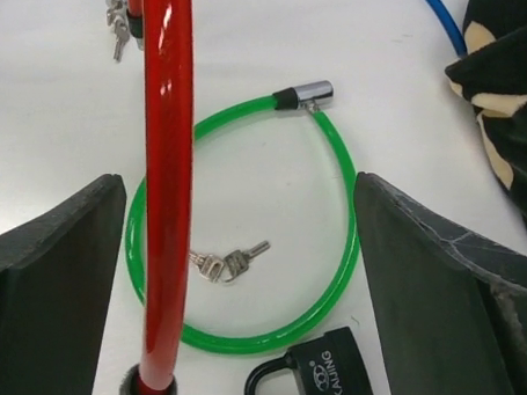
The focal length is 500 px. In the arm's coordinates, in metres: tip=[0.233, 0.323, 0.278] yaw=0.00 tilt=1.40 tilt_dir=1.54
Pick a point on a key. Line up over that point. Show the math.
Key: pixel (239, 258)
Where the gripper would land: (178, 318)
Gap right in the picture: about 0.046 m
Gap up in the picture: about 0.047 m
Picture right, in the arm's axes = (cos(yaw), sin(yaw)) = (cos(0.00), sin(0.00)) = (1.000, 0.000)
Picture up, in the arm's axes = (-sin(yaw), cos(yaw)) = (0.000, 1.000)
Move = gap right * picture right + gap up * picture up = 0.046 * (1.000, 0.000) + 0.047 * (0.000, 1.000) = (0.046, 0.047) m
Target = tip + move = (0.233, 0.323) + (0.046, 0.047) = (0.279, 0.370) m
Distance to move = sqrt(0.046^2 + 0.047^2) = 0.066 m
Lined up before the move (within 0.02 m)? 0.066 >= 0.02, so no
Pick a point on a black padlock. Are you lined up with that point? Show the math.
Black padlock: pixel (324, 361)
Where the gripper would land: (178, 318)
Gap right in the picture: about 0.105 m
Gap up in the picture: about -0.030 m
Picture right, in the arm's axes = (cos(yaw), sin(yaw)) = (cos(0.00), sin(0.00)) = (1.000, 0.000)
Picture up, in the arm's axes = (-sin(yaw), cos(yaw)) = (0.000, 1.000)
Move = gap right * picture right + gap up * picture up = 0.105 * (1.000, 0.000) + (-0.030) * (0.000, 1.000) = (0.105, -0.030) m
Target = tip + move = (0.233, 0.323) + (0.105, -0.030) = (0.338, 0.293) m
Distance to move = sqrt(0.105^2 + (-0.030)^2) = 0.109 m
Lined up (within 0.02 m)? 0.109 >= 0.02, so no
